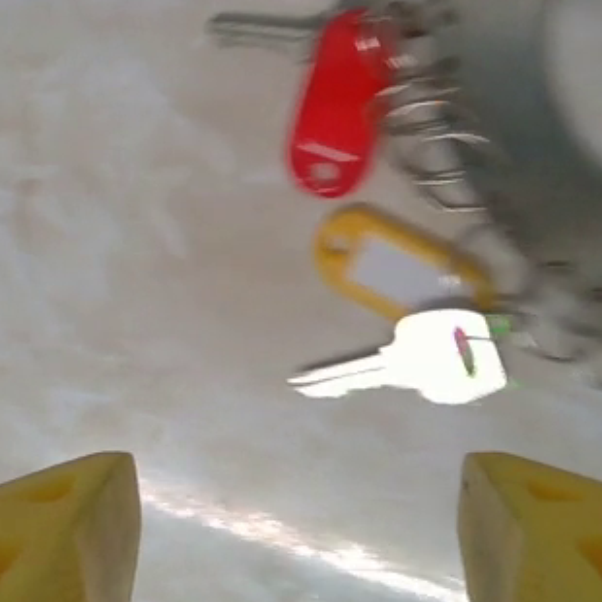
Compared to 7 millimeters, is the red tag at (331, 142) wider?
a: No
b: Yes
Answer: b
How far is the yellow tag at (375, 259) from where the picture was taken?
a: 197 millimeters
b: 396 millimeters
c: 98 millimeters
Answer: a
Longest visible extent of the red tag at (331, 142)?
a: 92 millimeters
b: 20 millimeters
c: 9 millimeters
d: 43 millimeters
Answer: d
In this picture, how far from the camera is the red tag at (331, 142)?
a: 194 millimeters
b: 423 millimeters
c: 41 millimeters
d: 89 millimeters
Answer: a
